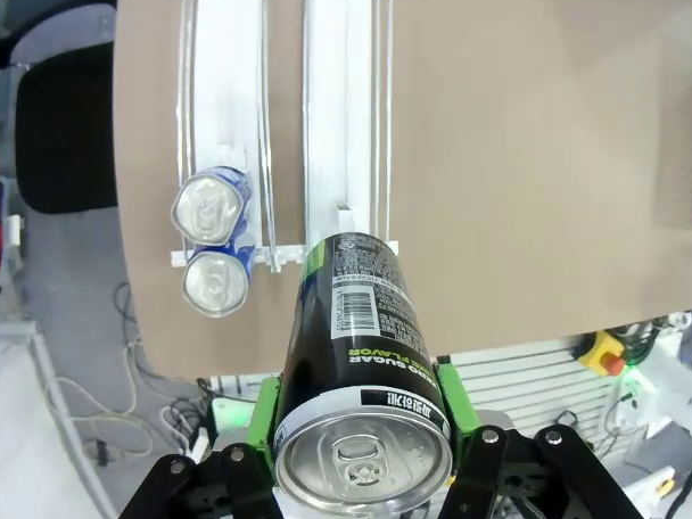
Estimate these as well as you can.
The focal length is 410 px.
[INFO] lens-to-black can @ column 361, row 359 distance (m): 0.117
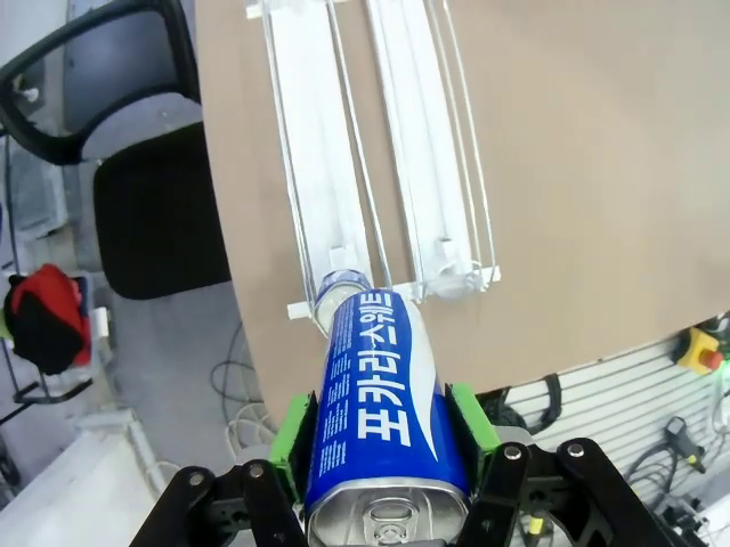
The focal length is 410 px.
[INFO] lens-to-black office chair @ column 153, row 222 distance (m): 0.895
